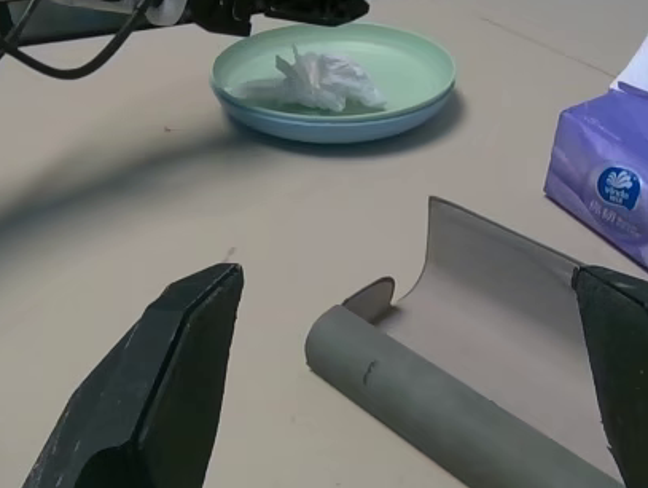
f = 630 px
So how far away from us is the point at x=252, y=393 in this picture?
10.3in
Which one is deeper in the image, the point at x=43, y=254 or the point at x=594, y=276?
the point at x=43, y=254
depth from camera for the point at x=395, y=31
21.4in
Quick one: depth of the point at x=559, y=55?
23.3in
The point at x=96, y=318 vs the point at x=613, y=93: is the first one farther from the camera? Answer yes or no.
no
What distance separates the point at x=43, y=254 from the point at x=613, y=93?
13.0in
